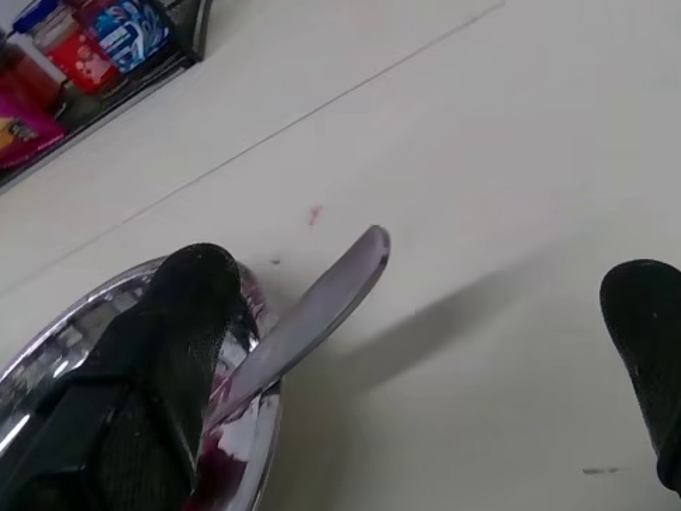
* **pixel (x=334, y=327) camera depth (mm):** 111
* **Distance (pixel (x=269, y=330), pixel (x=365, y=510)) (mm):** 46
* **distance from camera to pixel (x=352, y=61) (mm):** 281
* **pixel (x=322, y=332) observed depth (mm):** 111
* **pixel (x=275, y=182) distance from viewpoint (mm):** 243
* **pixel (x=365, y=510) camera range (mm):** 120
* **camera range to pixel (x=269, y=330) (mm):** 135
